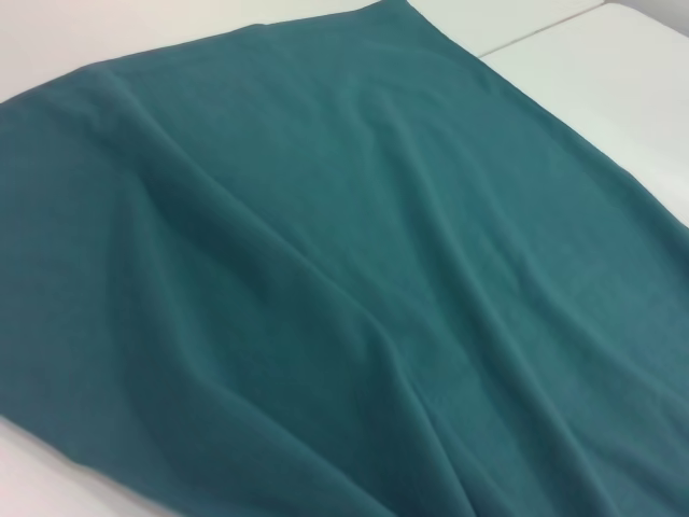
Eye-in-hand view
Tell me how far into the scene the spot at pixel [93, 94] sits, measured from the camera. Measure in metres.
Approximately 0.442 metres
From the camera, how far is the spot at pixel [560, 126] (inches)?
Approximately 20.9 inches
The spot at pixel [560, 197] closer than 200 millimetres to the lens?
No
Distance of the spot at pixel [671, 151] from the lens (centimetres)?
Approximately 54.7 centimetres
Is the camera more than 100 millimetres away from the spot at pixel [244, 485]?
Yes
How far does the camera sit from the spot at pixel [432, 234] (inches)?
Approximately 16.2 inches
